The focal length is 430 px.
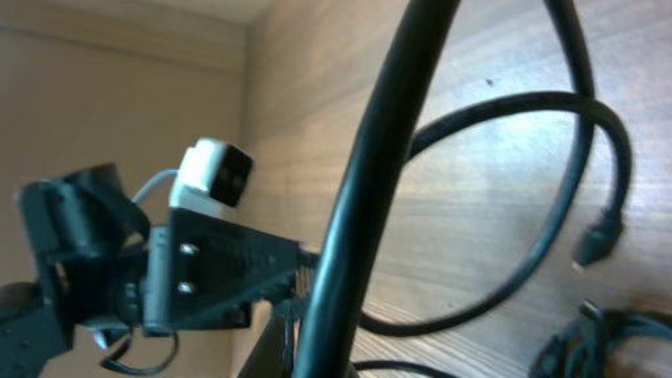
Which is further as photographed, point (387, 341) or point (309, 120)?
point (309, 120)

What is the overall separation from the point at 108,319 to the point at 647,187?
14.45 inches

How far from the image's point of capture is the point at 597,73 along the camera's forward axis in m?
0.30

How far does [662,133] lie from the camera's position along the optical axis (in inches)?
10.62

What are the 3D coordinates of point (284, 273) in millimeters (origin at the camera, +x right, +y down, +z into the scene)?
(-27, 44, 222)

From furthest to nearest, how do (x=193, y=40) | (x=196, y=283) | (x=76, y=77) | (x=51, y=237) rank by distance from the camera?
1. (x=193, y=40)
2. (x=76, y=77)
3. (x=51, y=237)
4. (x=196, y=283)

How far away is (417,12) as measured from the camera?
0.07m

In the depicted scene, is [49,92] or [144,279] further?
[49,92]

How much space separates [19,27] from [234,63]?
1.376 feet

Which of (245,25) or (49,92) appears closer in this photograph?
(49,92)

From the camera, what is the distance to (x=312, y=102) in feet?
2.18

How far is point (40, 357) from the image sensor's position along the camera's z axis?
0.27 meters

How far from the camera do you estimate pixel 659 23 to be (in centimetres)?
27.3

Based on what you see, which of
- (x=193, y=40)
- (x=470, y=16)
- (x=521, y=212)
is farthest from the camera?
(x=193, y=40)

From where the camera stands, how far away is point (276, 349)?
74 mm

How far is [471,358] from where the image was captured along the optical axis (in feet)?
1.26

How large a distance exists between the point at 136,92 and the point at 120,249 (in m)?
0.65

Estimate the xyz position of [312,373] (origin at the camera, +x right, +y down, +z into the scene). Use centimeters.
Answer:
(-0.3, 2.5, 5.8)

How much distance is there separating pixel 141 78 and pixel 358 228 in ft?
3.04

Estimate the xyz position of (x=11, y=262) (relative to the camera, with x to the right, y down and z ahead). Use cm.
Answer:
(-61.0, 13.9, 75.0)

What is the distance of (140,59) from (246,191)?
0.35 metres

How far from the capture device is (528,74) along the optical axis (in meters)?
0.35

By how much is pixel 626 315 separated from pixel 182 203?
295 mm
